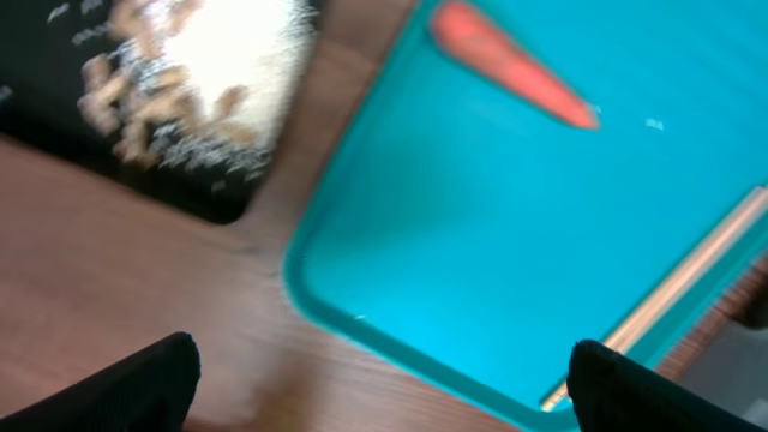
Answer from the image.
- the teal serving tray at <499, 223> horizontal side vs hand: right
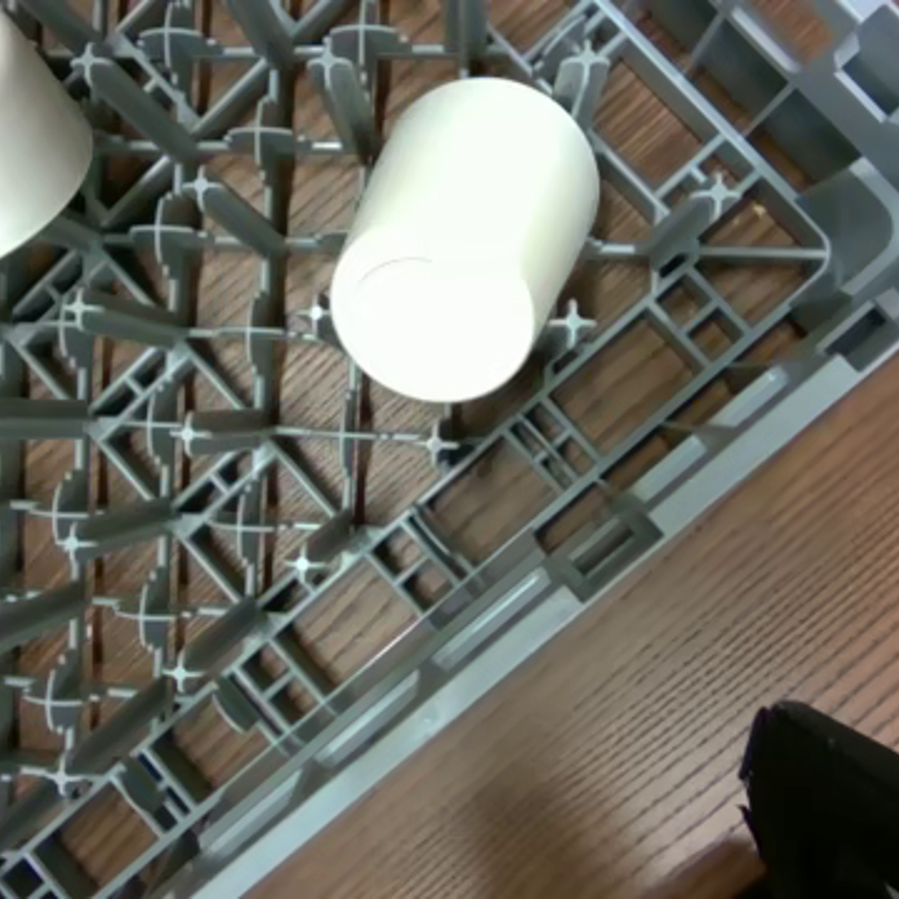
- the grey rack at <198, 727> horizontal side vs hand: left
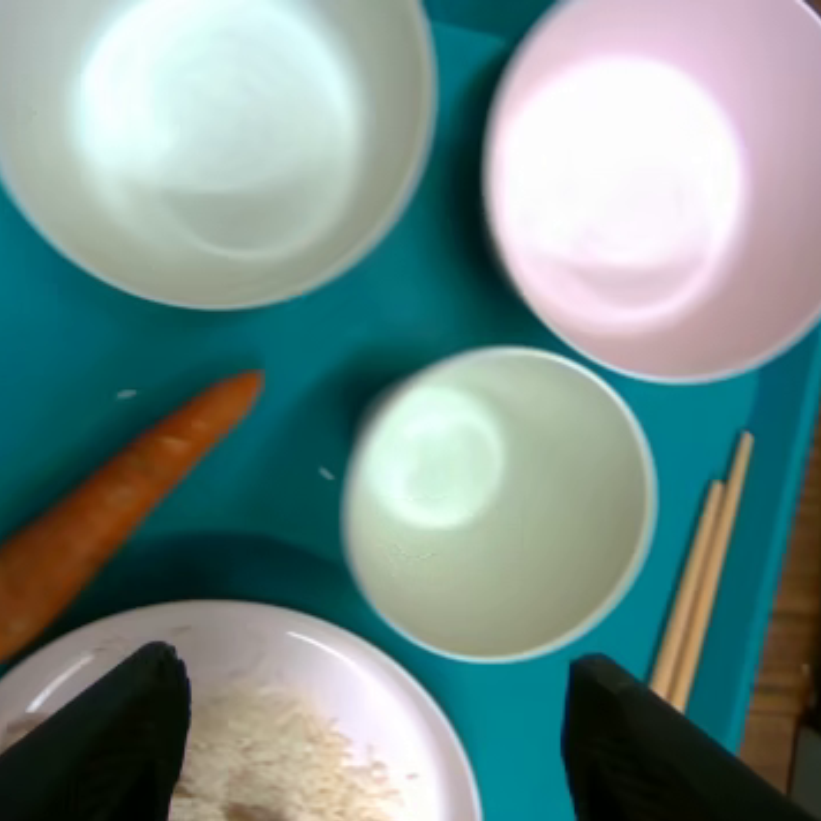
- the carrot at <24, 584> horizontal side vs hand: left
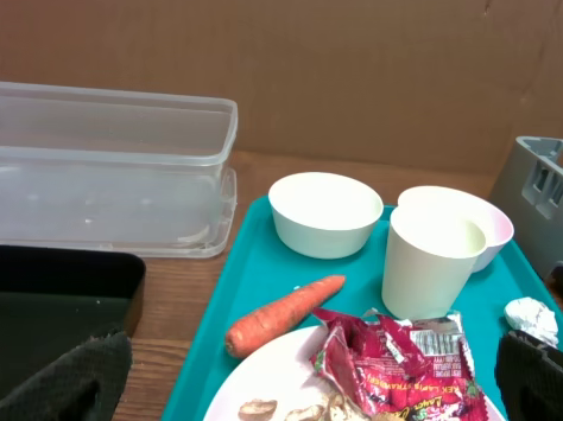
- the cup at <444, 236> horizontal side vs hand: right
